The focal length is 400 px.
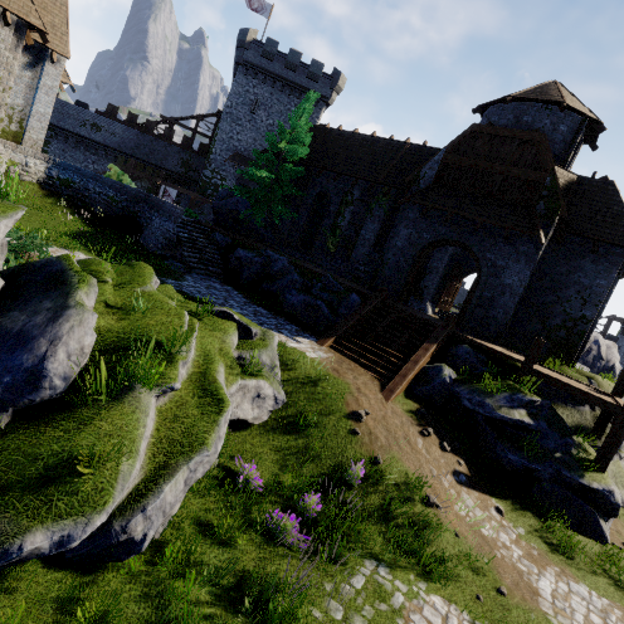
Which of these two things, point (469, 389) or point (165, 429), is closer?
point (165, 429)

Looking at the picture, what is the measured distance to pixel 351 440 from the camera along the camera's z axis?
11.1 meters

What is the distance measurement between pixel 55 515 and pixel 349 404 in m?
8.15

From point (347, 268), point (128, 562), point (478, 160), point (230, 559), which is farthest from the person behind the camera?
point (347, 268)

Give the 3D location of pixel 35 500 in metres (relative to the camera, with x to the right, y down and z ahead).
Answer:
(-3.61, 2.43, 5.12)

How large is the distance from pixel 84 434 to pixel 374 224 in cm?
2070

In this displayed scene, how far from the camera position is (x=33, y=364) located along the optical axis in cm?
584

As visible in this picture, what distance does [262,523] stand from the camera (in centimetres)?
808

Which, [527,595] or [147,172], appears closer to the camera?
[527,595]

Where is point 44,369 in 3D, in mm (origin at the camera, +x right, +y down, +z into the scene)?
(-4077, 859, 5851)

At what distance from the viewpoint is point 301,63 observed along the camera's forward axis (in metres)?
39.8

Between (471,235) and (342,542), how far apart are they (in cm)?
1487

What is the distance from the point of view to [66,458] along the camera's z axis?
5.54 meters

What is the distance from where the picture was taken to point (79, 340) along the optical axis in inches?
247

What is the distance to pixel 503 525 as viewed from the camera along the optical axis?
11.9 meters

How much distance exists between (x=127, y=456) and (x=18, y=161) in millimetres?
20062

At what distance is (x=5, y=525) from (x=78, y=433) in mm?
1322

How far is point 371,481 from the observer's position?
10360 millimetres

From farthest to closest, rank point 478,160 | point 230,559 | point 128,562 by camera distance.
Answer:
point 478,160
point 230,559
point 128,562

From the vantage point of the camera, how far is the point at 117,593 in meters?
5.63

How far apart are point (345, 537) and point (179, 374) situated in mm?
4476

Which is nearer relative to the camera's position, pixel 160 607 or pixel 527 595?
pixel 160 607

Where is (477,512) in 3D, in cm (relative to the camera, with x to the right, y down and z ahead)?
(434, 529, 1161)
